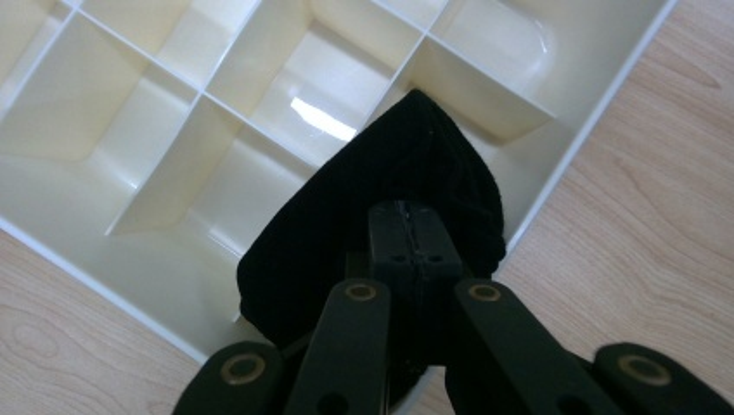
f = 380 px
Of the two, the surface at x=338, y=26 and the surface at x=414, y=37, which is closest to the camera?
Answer: the surface at x=414, y=37
Quick check: how far is the surface at x=64, y=104 from the surface at x=92, y=315, in cm?
Answer: 10.2 cm
Measure how far the surface at x=201, y=189 and the surface at x=338, y=26 are from each other. (in cm)
Answer: 10.1 cm
Along the viewing direction, how far away is the surface at x=194, y=279, in cm?
Answer: 15.0 cm
Between the surface at x=194, y=279 and the surface at x=686, y=165, how far is it, in cm?
Answer: 23.3 cm
What's the camera depth reading for the surface at x=92, y=315, in cm?
Answer: 18.6 cm
For this image, is the camera closer to the surface at x=64, y=104 or not, when compared with the surface at x=686, y=165? Yes or no?
Answer: yes
How far away does the surface at x=201, y=189 sit from the point where this was shot, in cm?
Answer: 18.3 cm
